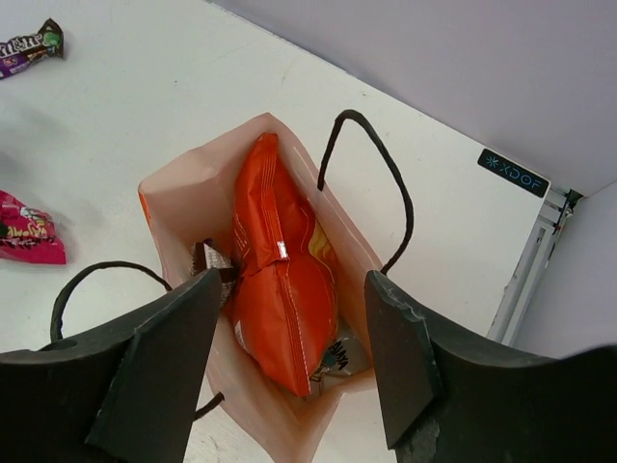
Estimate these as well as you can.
Q1. Of the spot at 309,368 and the spot at 444,191, which has the smaller depth?
A1. The spot at 309,368, it seems.

Q2. What is the direct line distance between the spot at 170,380 and the spot at 309,368?
A2. roughly 14.2 cm

Q3. What's the camera's distance to the spot at 170,380?
A3. 9.7 cm or so.

